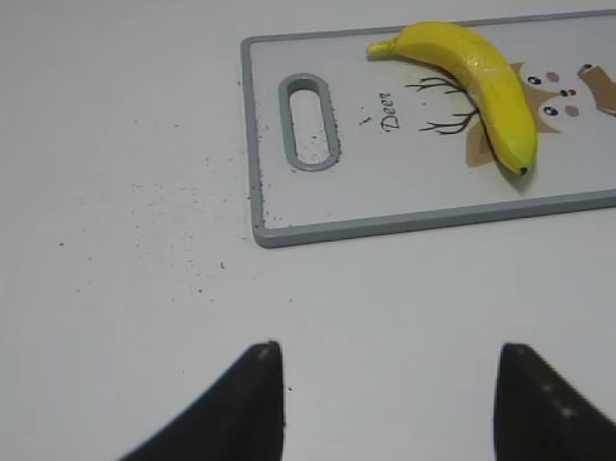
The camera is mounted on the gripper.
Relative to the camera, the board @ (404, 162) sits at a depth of 0.456 metres.
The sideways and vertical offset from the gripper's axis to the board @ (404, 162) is 0.016 metres right and 0.042 metres down.
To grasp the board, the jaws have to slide right.
